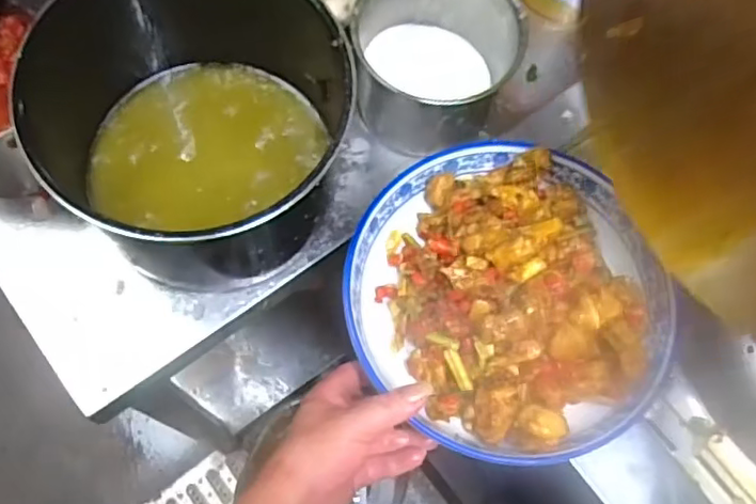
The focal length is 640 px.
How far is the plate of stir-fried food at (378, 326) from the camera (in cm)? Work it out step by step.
Edge pixels: (341, 303), (675, 303)
Real size ≈ 25.4 cm
Apparent size = 675 - 341 = 334 px
Depth = focal length · real size / apparent size = 640 · 25.4 / 334 = 48.7 cm
